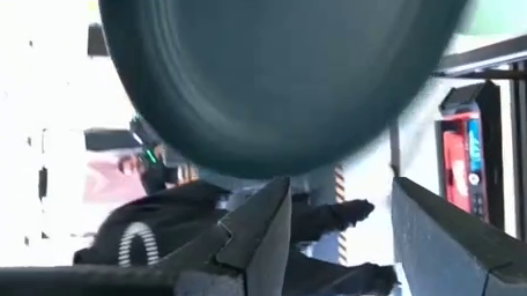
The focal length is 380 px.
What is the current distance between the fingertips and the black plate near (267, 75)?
9.1 centimetres
